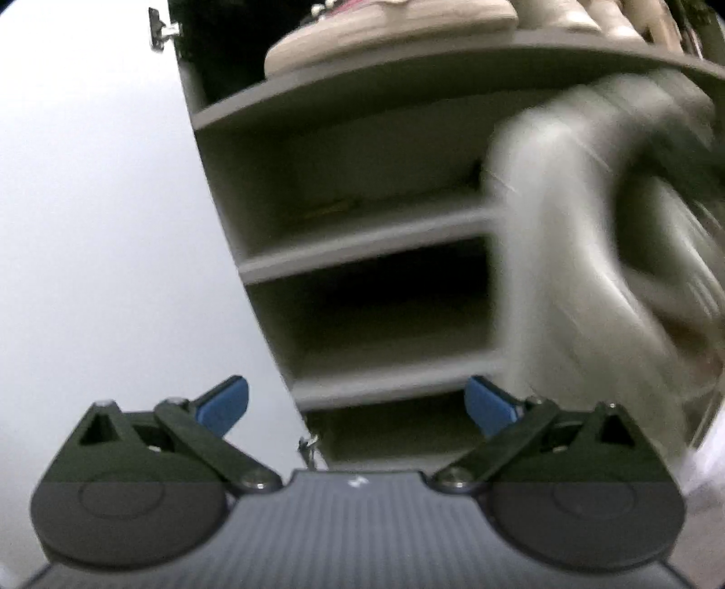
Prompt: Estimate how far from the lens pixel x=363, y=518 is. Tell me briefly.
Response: The depth of pixel x=363, y=518 is 48 millimetres.

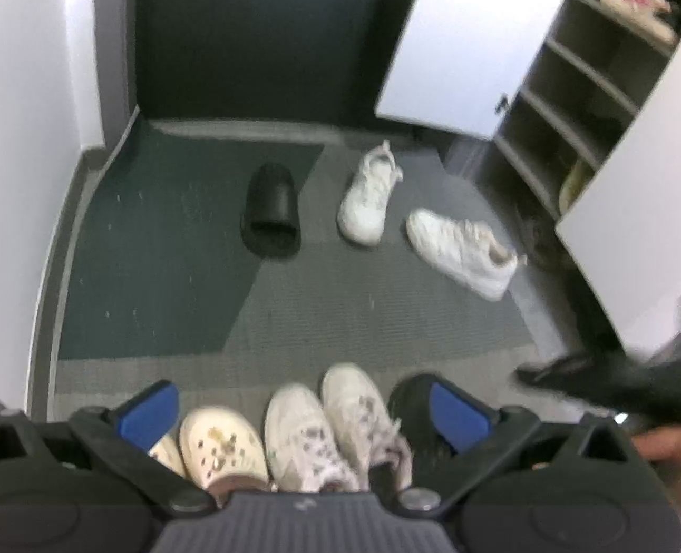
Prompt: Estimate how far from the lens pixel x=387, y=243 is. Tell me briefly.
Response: The depth of pixel x=387, y=243 is 897 millimetres.

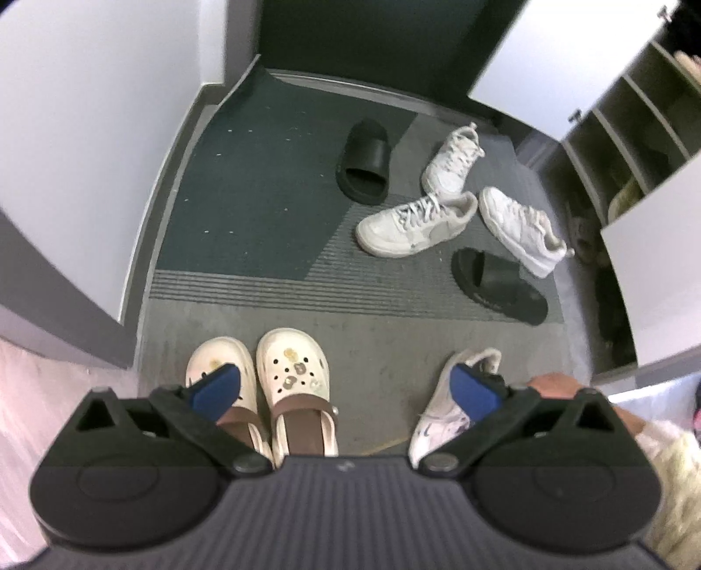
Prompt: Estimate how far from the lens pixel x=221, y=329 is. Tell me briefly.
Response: The depth of pixel x=221, y=329 is 530 millimetres.

